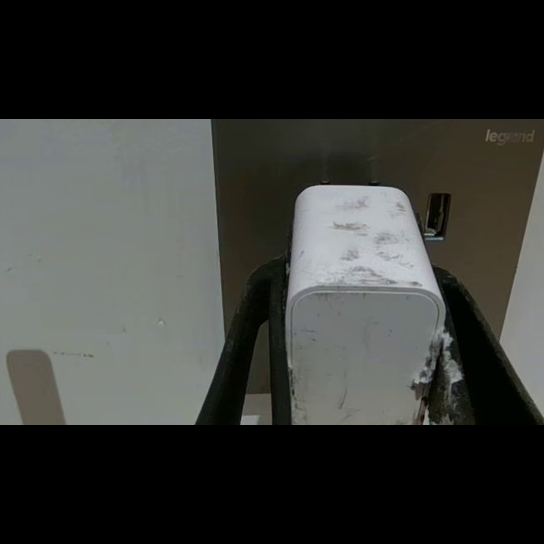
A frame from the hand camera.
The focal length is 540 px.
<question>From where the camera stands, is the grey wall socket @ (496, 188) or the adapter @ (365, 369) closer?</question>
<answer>the adapter</answer>
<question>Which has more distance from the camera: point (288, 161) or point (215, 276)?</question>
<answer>point (215, 276)</answer>
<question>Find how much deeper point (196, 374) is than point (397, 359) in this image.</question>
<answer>8.9 cm</answer>
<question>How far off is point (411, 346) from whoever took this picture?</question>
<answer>8.7 cm</answer>
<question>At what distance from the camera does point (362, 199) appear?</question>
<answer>11.2 cm</answer>
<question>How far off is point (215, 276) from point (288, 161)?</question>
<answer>4.4 cm</answer>
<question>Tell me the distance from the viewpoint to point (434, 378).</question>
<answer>9.1 cm</answer>
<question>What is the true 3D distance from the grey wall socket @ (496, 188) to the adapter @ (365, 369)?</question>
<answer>7.1 cm</answer>
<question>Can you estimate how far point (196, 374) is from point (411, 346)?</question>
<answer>10.4 cm</answer>
